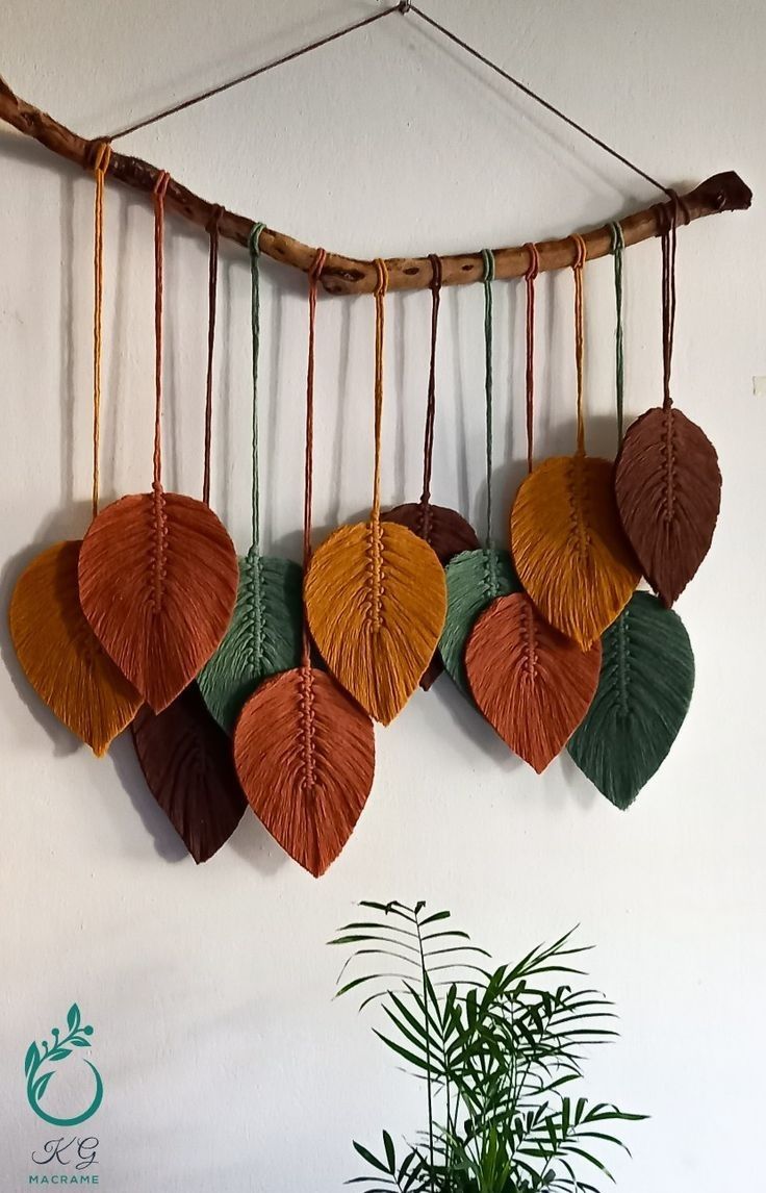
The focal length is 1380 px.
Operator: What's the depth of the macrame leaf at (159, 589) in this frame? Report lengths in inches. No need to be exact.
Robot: 48 in
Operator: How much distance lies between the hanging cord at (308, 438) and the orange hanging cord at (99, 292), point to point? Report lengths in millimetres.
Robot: 229 mm
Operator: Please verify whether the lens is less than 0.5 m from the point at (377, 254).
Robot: No
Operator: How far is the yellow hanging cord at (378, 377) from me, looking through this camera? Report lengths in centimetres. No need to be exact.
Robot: 127 cm
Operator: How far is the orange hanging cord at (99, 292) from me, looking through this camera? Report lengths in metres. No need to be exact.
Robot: 1.25 m
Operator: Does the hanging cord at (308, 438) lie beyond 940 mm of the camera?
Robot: Yes
